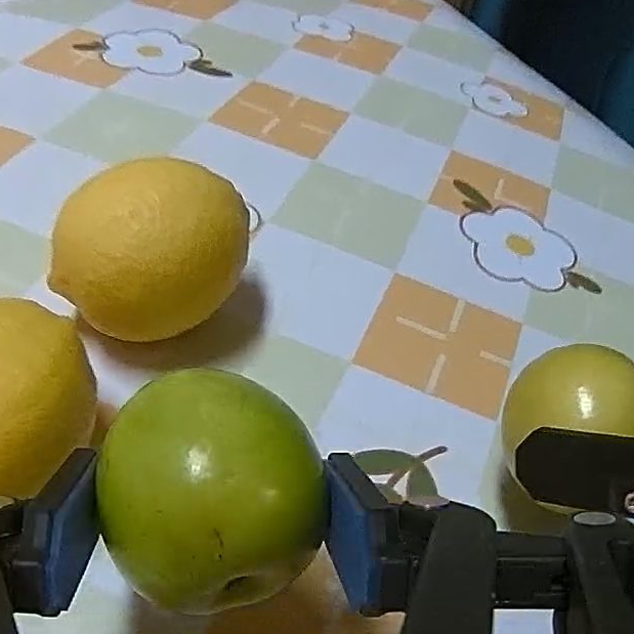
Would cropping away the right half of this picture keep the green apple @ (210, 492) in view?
Yes
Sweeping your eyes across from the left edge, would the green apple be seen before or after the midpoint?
Before
